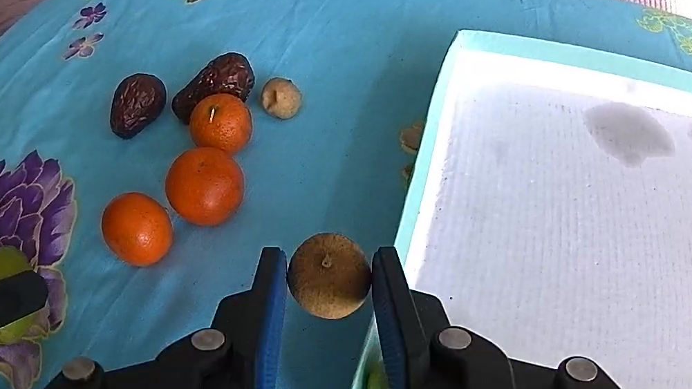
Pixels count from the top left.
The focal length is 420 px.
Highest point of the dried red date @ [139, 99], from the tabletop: 22mm
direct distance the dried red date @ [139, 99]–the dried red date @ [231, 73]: 64mm
